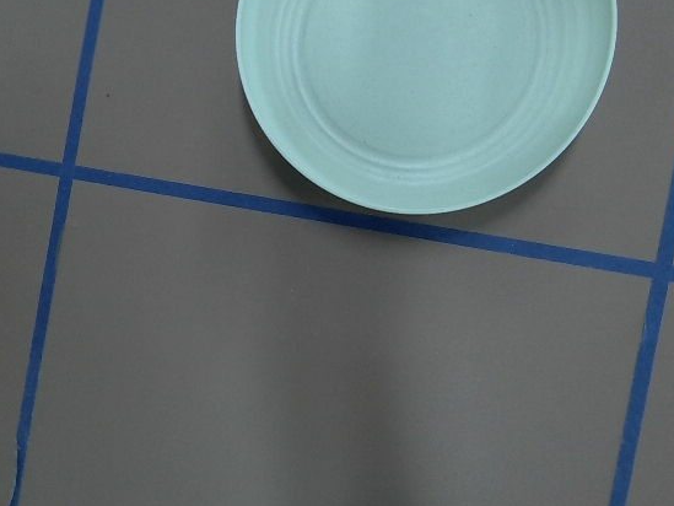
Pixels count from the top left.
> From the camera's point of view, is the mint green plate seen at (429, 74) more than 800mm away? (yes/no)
No
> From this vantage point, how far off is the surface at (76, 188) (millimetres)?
Roughly 404mm
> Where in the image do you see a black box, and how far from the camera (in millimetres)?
Not in this picture
